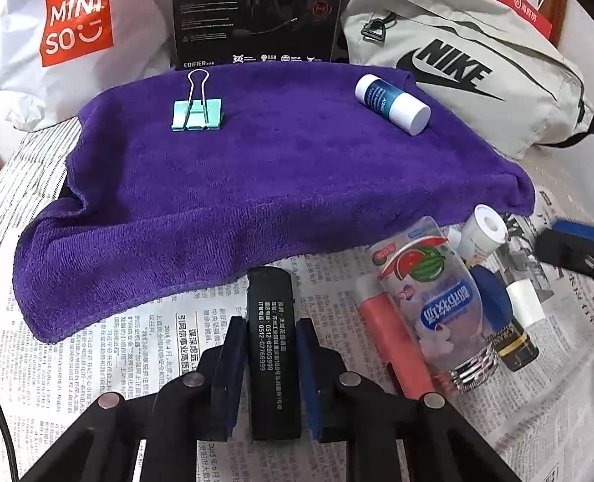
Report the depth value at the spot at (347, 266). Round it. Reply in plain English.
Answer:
The spot at (347, 266) sits 15 cm from the camera.
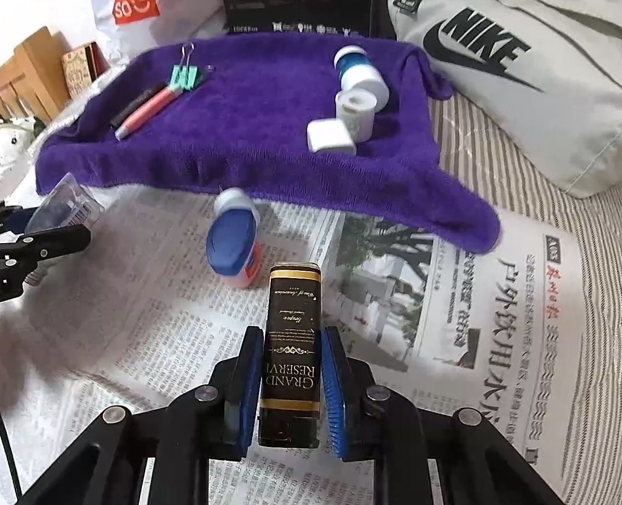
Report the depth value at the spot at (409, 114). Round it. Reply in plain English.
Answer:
The spot at (409, 114) sits 19 cm from the camera.
